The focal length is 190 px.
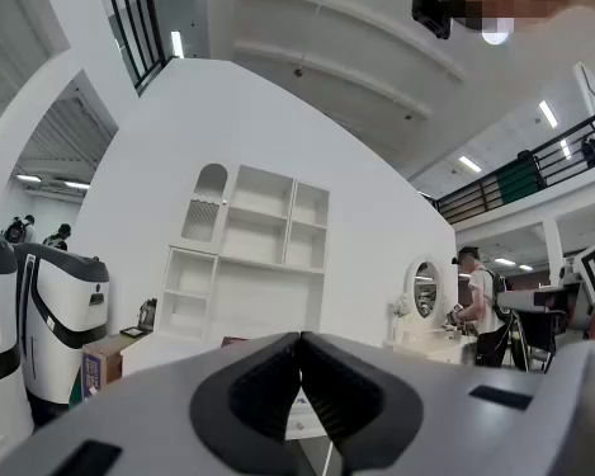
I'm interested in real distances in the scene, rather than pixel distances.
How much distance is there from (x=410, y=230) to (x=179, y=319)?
2.236 metres

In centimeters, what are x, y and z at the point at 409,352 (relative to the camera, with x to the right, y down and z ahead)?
(85.7, 87.5, 121.6)

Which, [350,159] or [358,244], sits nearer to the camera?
[358,244]

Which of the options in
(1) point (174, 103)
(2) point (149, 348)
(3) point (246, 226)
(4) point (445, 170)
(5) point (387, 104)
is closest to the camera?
(2) point (149, 348)

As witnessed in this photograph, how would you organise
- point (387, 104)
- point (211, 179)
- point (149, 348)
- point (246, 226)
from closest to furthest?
point (149, 348)
point (211, 179)
point (246, 226)
point (387, 104)

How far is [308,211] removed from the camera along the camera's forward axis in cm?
159.0

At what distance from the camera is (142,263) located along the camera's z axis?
3.864ft

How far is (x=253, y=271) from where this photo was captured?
4.516 feet

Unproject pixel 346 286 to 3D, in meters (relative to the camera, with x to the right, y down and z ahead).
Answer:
(0.406, 0.396, 1.518)

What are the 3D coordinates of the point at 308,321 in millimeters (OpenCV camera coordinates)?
(84, 614, 1331)

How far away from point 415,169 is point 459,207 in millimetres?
1825

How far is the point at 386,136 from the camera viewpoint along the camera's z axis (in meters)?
4.834

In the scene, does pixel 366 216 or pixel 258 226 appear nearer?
pixel 258 226

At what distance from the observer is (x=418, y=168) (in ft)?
16.439

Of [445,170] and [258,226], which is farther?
[445,170]

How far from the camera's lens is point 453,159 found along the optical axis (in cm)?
490.1

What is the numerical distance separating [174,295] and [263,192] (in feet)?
3.297

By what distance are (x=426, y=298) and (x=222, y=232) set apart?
2009 mm

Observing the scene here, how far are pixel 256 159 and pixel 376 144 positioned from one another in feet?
15.812

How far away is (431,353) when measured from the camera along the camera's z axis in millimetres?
1098

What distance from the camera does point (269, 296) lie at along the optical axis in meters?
1.365

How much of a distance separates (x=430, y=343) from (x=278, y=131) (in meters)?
2.410

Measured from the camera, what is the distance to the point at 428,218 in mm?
2028
